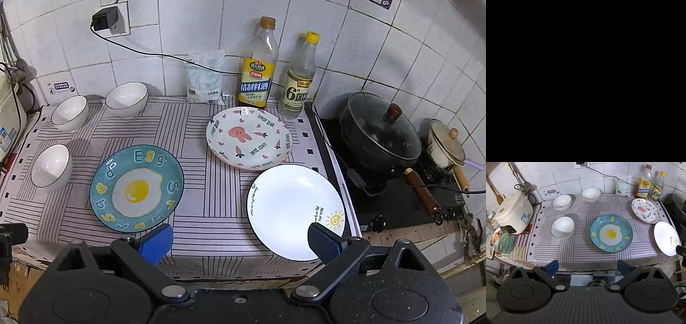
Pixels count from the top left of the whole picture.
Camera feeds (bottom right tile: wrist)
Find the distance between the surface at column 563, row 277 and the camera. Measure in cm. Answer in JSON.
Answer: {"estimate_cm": 105.2}
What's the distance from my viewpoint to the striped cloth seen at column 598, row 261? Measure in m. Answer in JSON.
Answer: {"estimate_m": 0.407}
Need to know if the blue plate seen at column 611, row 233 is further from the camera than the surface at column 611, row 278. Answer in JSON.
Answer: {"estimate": false}
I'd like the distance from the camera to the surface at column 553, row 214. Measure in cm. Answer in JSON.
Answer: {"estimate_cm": 53.6}
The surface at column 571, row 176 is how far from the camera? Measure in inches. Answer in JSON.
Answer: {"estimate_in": 17.2}
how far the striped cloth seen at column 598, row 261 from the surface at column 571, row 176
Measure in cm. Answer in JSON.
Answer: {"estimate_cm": 48.8}
